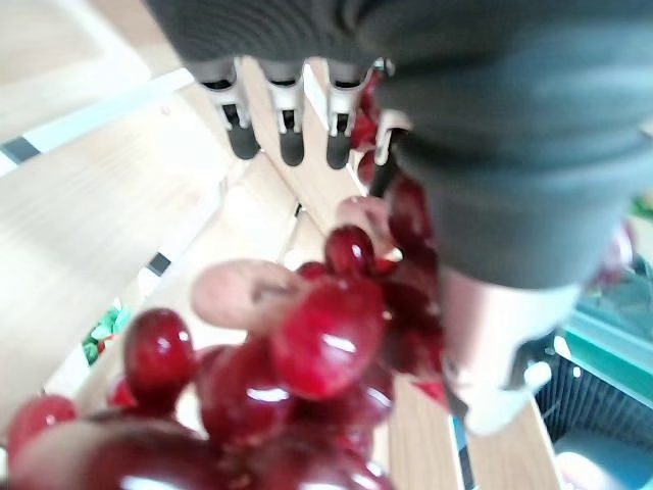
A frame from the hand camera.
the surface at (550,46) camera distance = 4.4 cm
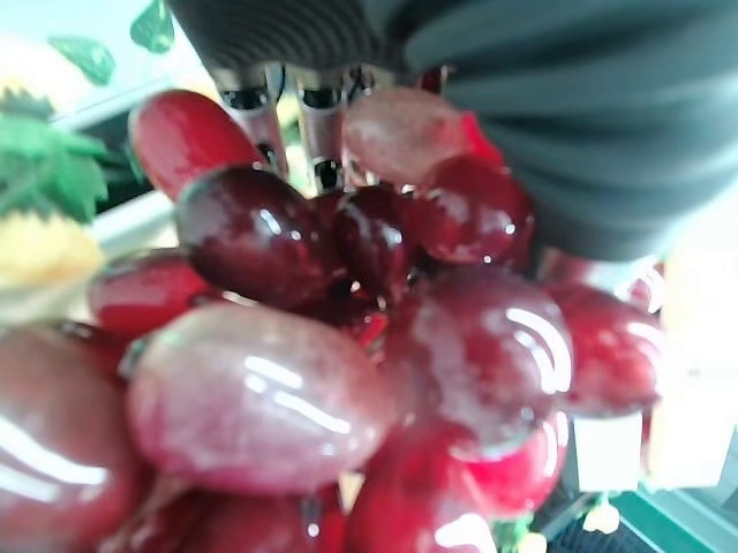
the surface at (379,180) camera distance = 9.5 cm
